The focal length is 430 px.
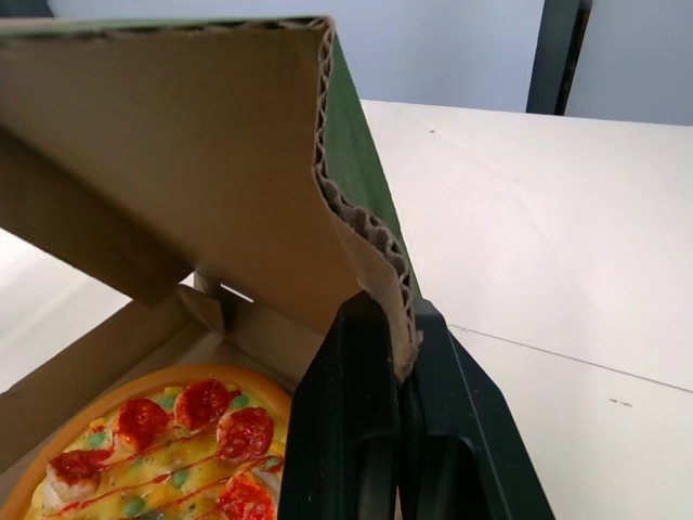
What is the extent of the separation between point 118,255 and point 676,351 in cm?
36.6

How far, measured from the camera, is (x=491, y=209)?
1.401ft

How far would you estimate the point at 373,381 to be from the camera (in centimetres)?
6.4

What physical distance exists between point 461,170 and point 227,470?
0.40 metres

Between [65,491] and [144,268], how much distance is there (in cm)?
12.7

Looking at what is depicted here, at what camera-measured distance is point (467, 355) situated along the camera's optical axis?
0.231ft

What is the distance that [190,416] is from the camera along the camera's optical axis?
24.1 centimetres

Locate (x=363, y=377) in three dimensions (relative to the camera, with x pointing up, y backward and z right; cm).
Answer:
(-1.8, -6.4, 0.3)

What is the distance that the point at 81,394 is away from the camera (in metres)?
0.28

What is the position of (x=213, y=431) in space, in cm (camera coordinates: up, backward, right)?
(-9.5, -23.4, -7.4)

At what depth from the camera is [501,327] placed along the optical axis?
1.033ft

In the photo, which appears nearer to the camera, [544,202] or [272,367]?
[272,367]

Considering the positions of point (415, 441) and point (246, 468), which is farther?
point (246, 468)

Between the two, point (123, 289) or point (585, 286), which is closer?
point (123, 289)

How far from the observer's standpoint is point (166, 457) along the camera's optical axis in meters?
0.23

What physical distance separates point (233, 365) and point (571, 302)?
256 mm

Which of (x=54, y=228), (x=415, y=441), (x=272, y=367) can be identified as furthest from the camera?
(x=272, y=367)

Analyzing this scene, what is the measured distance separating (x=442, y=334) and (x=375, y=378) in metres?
0.02

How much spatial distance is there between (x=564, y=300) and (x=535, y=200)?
139 mm

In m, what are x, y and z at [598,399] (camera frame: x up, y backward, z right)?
(-0.087, -0.264, 0.160)

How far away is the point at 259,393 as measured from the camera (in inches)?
9.83

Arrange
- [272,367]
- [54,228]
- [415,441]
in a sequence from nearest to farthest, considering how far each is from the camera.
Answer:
1. [415,441]
2. [54,228]
3. [272,367]

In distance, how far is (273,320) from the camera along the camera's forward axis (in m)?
0.28
